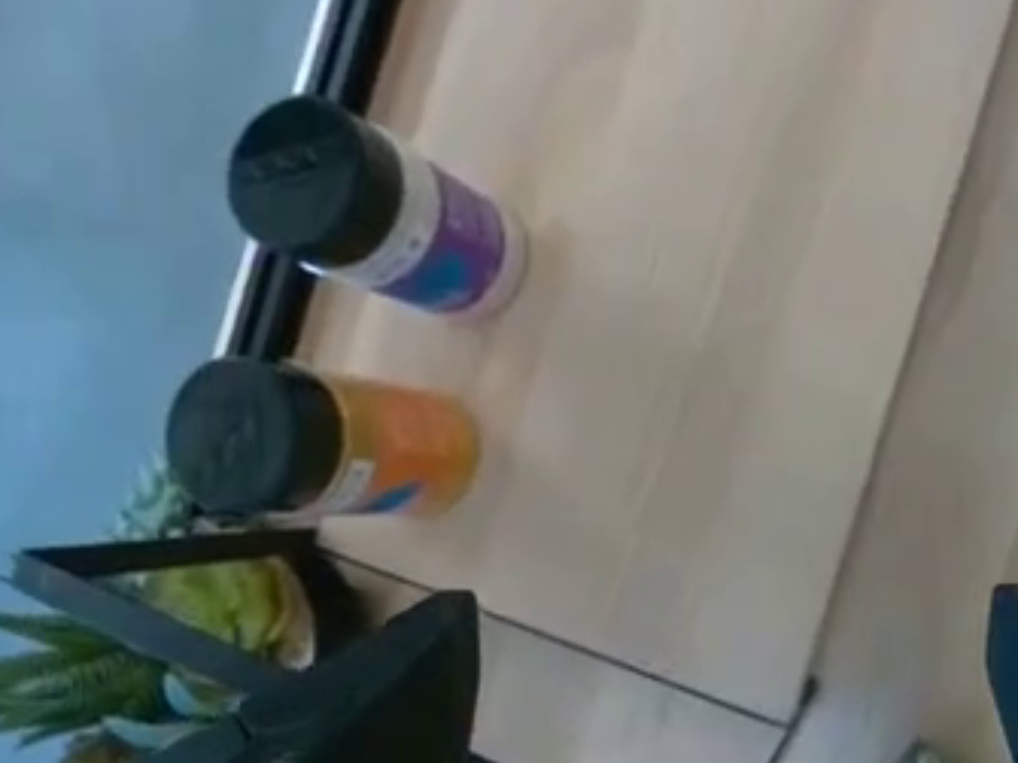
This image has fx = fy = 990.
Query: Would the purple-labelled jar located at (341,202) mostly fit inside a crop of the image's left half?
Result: yes
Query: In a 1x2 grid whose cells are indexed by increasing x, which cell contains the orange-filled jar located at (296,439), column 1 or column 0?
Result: column 0
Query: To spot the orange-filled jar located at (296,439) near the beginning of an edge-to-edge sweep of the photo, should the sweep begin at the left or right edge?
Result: left
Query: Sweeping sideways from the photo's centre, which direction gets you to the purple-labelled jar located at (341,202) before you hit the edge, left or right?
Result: left
